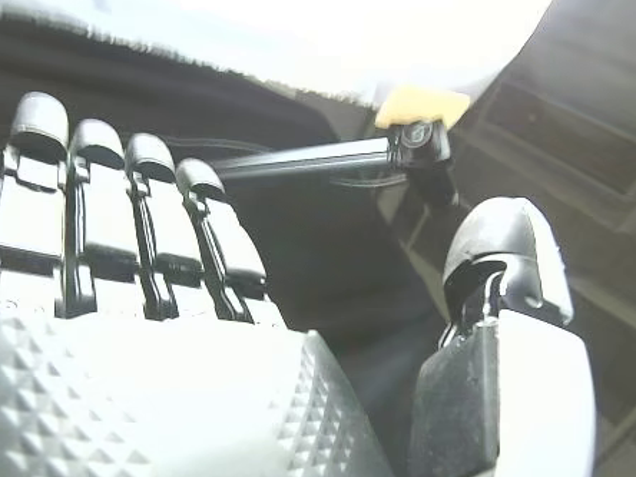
For the log: distance between the point at (386,368) and the point at (585,280), in centimetres?
Answer: 186.8
How far are the point at (338,78) and the point at (497,42) from each other, in centimetres?
Answer: 22.8
Depth reading at the point at (552,205), in centimetres?
Answer: 227.0
I want to know how far the point at (350,333) is from the camera. In centimetres, please.
Answer: 79.2
Tell me the distance from the camera to the point at (386,368). In centimetres, please.
Answer: 79.7
